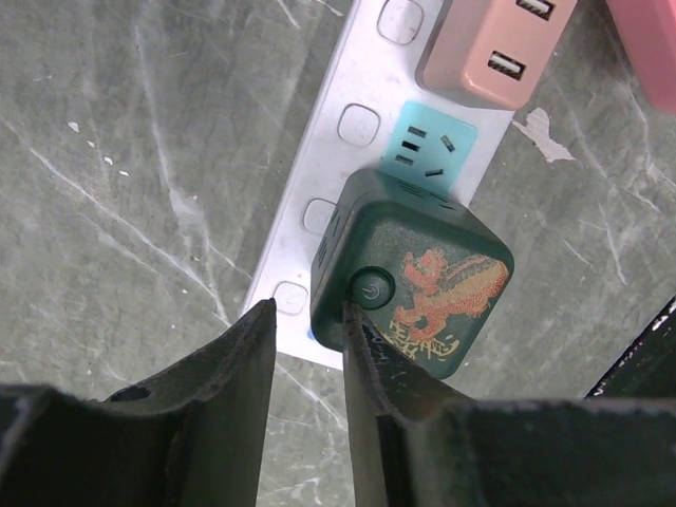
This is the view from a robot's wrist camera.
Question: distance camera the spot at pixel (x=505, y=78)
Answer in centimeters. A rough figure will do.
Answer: 14 cm

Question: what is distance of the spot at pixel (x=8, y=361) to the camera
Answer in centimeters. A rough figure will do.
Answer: 25 cm

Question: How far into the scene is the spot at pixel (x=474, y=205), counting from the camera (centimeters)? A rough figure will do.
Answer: 23 cm

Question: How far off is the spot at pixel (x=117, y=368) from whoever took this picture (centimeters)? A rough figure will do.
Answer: 26 cm

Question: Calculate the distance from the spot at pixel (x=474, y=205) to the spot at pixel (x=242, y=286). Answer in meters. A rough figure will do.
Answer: 0.13 m

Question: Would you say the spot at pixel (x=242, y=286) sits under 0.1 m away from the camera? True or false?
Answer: false

